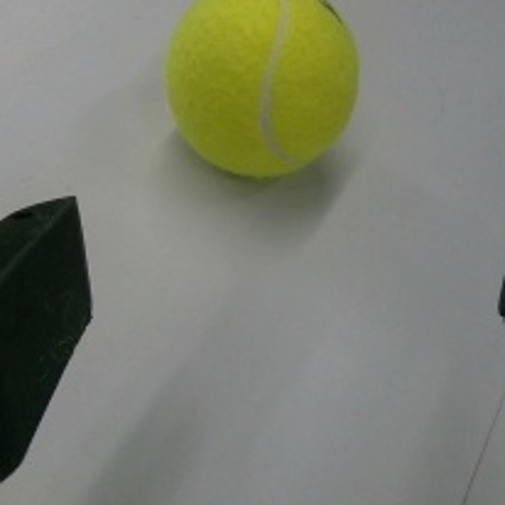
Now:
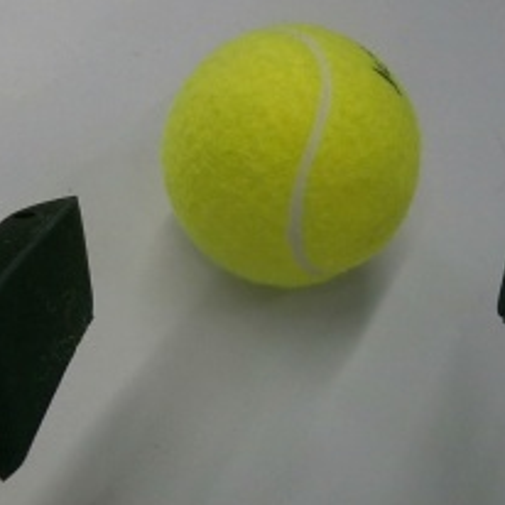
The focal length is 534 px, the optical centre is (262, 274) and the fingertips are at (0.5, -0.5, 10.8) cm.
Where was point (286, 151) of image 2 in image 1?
[257, 55]
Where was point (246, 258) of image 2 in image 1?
[230, 143]
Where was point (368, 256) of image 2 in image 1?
[324, 145]
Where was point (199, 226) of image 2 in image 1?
[195, 120]
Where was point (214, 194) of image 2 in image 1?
[206, 92]
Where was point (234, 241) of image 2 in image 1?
[220, 128]
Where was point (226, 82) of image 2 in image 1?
[213, 9]
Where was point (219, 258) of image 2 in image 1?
[210, 150]
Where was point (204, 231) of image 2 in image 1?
[198, 124]
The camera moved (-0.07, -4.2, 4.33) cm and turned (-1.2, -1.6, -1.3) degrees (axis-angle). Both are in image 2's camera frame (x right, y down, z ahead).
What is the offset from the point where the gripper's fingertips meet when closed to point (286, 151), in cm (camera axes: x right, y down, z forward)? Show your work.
Same point in image 1: (257, 55)
Lens distortion: small
With the camera's turn undone = (257, 55) rotated by (1.2, 1.6, 1.3) degrees = (277, 42)
Disparity in y = 42 - 151 = -109 px
Pixels from centre = 42 - 274 = -232 px
Depth = (focal length * move down - pixels from centre * move ahead) / disparity = (534 * (-4.2) - (-232) * 4.33) / (-109) = (-2242.8 - (-1004.56)) / (-109) = -1238.24 / (-109) = 11.4 cm
Right of the camera = (x - centre x) * depth / focal length = (286 - 262) * 11.4 / 534 = 0.5 cm
Down from the camera = (y - centre y) * depth / focal length = (151 - 274) * 11.4 / 534 = -2.6 cm
Offset = (right, down, depth) - fingertips = (0.5, -2.6, 11.4) - (0.5, -0.5, 10.8) = (0.0, -2.1, 0.6) cm
If I closed now, would that point be between the fingertips? no
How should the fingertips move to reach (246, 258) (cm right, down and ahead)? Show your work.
Same point in image 1: (230, 143)
Lens distortion: small
With the camera's turn undone = (230, 143) rotated by (1.2, 1.6, 1.3) degrees = (248, 131)
Disparity in y = 131 - 258 = -127 px
Pixels from centre = 131 - 274 = -143 px
Depth = (focal length * move down - pixels from centre * move ahead) / disparity = (534 * (-4.2) - (-143) * 4.33) / (-127) = (-2242.8 - (-619.19)) / (-127) = -1623.61 / (-127) = 12.8 cm
Right of the camera = (x - centre x) * depth / focal length = (246 - 262) * 12.8 / 534 = -0.4 cm
Down from the camera = (y - centre y) * depth / focal length = (258 - 274) * 12.8 / 534 = -0.4 cm
Offset = (right, down, depth) - fingertips = (-0.4, -0.4, 12.8) - (0.5, -0.5, 10.8) = (-0.9, 0.1, 2.0) cm
If I closed now, would that point be between the fingertips? no
